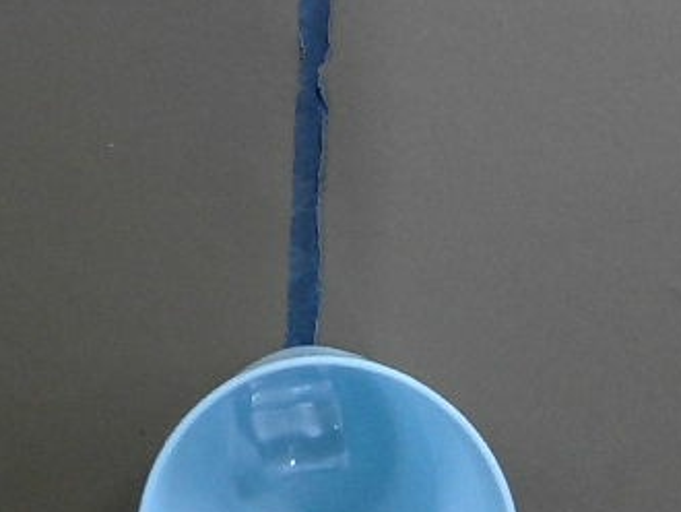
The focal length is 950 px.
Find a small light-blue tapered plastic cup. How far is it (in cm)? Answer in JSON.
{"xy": [322, 440], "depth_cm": 26.8}
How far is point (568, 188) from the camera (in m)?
0.276
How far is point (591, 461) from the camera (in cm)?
27.1
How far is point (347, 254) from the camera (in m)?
0.278
